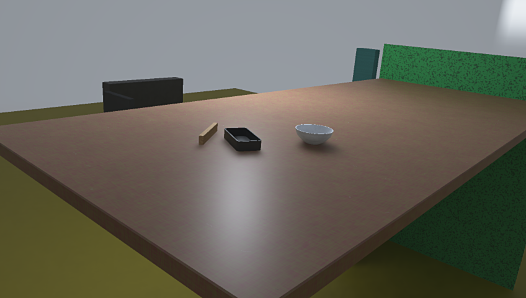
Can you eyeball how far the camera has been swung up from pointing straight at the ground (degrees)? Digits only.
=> 73
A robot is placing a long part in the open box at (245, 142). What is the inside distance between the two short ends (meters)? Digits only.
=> 0.109
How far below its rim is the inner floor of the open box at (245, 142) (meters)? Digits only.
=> 0.021
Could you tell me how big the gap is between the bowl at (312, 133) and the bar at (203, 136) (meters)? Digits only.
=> 0.194
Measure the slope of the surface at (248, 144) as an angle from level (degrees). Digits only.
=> 90
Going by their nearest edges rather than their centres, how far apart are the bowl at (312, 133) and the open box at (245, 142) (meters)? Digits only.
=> 0.102
